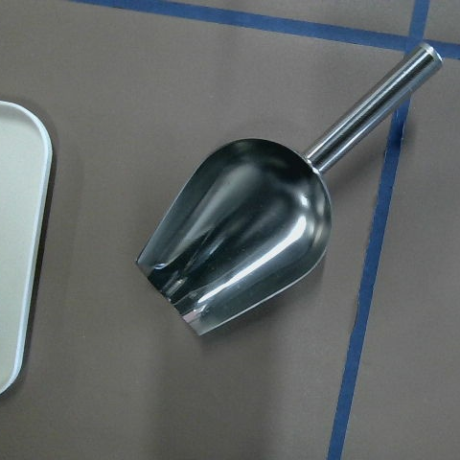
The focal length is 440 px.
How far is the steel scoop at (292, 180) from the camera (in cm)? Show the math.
Actual span ≈ 21.8 cm
Edges: (171, 302), (428, 45)
Span in the image = √((428 − 171)² + (302 − 45)²) = 363 px
Depth = focal length × actual span / span in the image = 440 × 21.8 / 363 = 26.4 cm
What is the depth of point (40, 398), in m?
0.315
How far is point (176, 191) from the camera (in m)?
0.299
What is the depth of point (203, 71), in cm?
29.2
